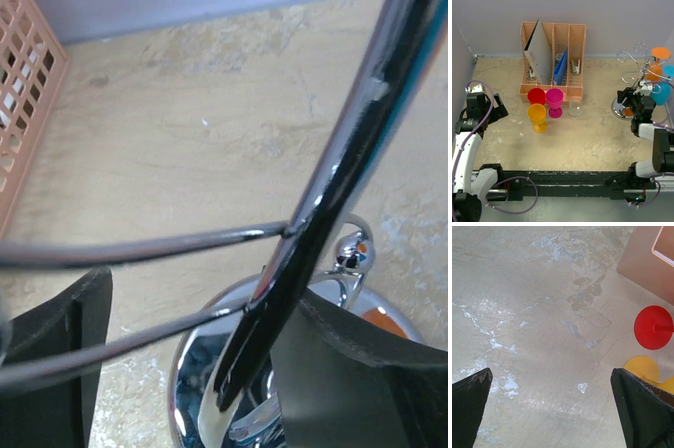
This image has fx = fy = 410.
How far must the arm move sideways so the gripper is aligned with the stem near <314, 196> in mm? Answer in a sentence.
The left/right gap between the gripper fingers and the stem near <314, 196> measures 23mm right.
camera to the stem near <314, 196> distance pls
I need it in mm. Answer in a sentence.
The distance between the camera and the stem near <314, 196> comes out to 71mm.
